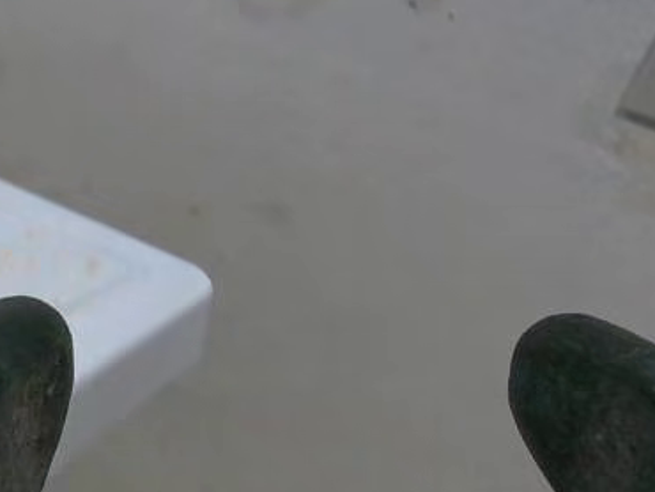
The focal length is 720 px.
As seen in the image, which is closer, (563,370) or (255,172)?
(563,370)

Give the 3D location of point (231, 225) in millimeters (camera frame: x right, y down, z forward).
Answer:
(-79, -17, 595)

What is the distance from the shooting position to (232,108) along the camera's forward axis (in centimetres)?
56.5

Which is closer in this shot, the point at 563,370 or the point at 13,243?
the point at 563,370

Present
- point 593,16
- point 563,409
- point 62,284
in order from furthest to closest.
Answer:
point 593,16 → point 62,284 → point 563,409

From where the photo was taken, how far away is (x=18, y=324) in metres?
0.09

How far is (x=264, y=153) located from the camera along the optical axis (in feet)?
1.86

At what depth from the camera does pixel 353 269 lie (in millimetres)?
568

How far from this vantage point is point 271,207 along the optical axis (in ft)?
1.90

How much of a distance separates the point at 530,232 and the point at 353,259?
0.430ft

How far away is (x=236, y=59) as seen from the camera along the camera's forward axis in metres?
0.55

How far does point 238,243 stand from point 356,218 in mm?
106

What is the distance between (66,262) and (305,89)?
0.844 ft

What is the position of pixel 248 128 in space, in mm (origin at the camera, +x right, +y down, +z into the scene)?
(-61, -92, 565)

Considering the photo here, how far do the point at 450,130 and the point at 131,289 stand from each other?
27.0 centimetres

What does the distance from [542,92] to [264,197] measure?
8.56 inches

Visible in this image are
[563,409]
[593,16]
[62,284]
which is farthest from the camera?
[593,16]

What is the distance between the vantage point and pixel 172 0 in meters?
0.56

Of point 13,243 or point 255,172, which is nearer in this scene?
point 13,243

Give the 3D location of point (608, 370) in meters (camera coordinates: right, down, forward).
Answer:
(0.033, 0.015, 0.087)

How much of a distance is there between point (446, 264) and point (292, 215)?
0.409ft

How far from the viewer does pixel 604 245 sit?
0.50 meters

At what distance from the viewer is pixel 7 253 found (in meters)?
0.34
